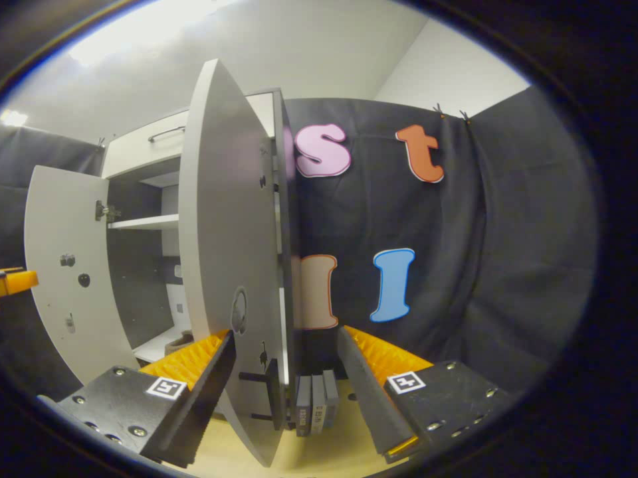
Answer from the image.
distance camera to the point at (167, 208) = 631 millimeters
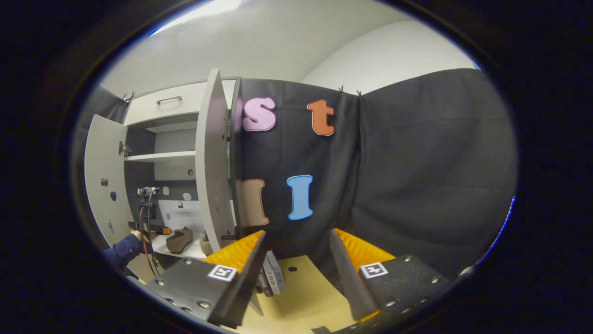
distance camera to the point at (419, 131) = 547 millimeters
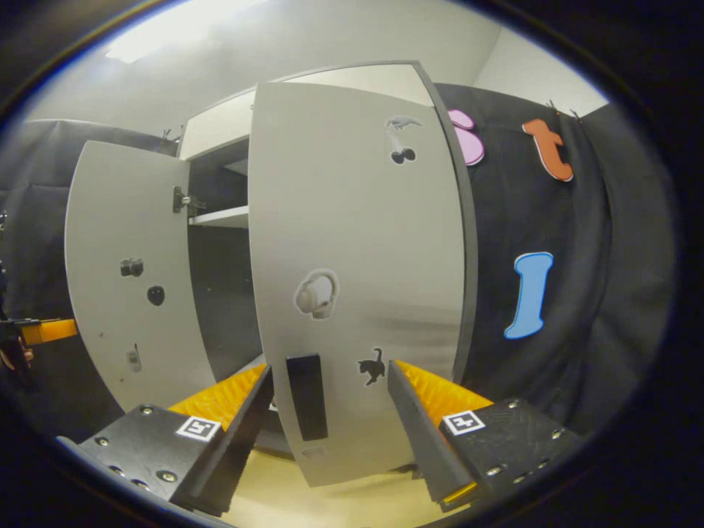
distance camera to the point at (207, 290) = 451 millimeters
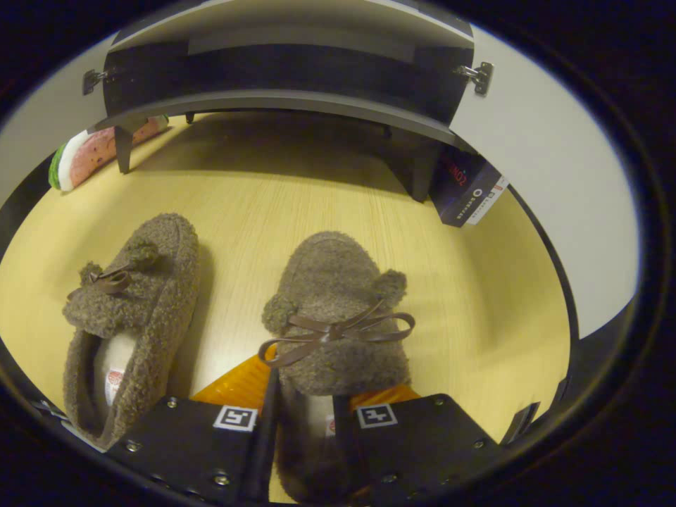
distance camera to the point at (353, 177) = 315 millimeters
